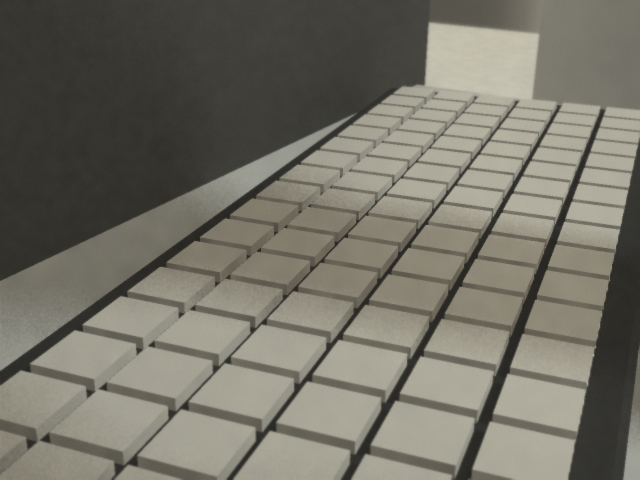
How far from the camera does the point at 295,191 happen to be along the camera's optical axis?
294 mm

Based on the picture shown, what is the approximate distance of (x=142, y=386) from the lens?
0.184m

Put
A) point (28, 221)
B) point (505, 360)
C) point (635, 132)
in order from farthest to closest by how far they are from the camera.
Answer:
1. point (635, 132)
2. point (28, 221)
3. point (505, 360)

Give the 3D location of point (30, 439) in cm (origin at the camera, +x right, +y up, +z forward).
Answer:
(-5.5, -3.8, 17.1)

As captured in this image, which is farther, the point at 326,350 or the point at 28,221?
the point at 28,221

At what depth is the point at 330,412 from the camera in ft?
0.577

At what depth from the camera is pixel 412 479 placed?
0.516ft

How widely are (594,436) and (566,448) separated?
0.012 m

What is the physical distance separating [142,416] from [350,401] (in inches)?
1.61

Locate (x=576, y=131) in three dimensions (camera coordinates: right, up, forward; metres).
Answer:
(0.104, 0.044, 0.365)

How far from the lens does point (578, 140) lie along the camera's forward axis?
0.353 metres

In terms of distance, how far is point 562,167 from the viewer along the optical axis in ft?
1.054

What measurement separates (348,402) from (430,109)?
239 millimetres

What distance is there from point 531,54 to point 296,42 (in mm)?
4061

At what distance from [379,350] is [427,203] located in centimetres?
9.6

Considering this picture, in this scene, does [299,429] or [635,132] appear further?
[635,132]

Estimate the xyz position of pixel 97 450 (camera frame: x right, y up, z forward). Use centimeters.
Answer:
(-4.1, -3.9, 16.6)

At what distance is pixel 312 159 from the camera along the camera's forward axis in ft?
1.068

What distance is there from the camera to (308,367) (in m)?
0.195

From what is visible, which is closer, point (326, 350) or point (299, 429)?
point (299, 429)

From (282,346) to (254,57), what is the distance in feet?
0.622

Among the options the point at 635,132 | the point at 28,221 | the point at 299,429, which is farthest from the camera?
the point at 635,132

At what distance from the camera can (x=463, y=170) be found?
32.6 centimetres
